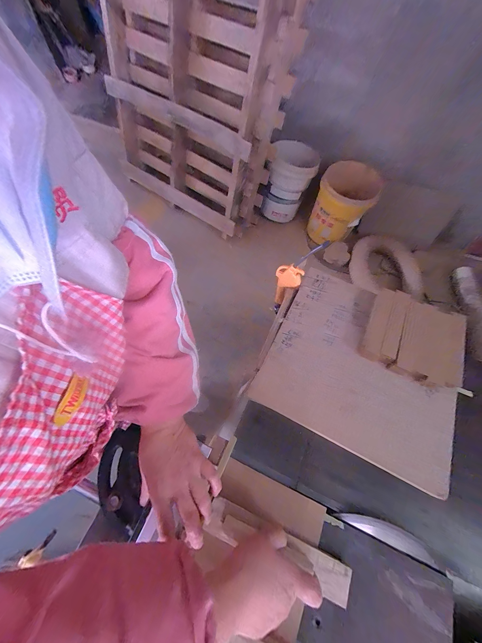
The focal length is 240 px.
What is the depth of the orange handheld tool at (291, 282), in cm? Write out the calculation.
Opposite edges: (294, 264), (275, 313)
Physical span across the line of sight ≈ 12.3 cm
Span in the image = √((294 − 275)² + (313 − 264)²) = 53 px
Depth = focal length × physical span / span in the image = 240 × 12.3 / 53 = 55.7 cm
